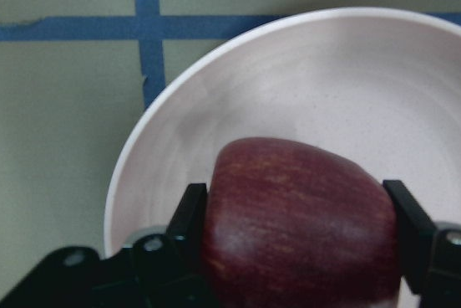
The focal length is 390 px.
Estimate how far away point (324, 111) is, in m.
0.171
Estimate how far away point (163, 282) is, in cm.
8.6
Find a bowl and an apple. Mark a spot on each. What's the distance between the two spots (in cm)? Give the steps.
Bowl: at (401, 92), depth ~ 16.7 cm
Apple: at (301, 228), depth ~ 11.0 cm
Difference across the image ~ 6.2 cm
Depth difference = 16.7 - 11.0 = 5.7 cm
Distance = sqrt(difference across the image**2 + depth difference**2) = sqrt(6.2**2 + 5.7**2) = 8.4 cm
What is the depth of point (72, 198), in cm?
18.6
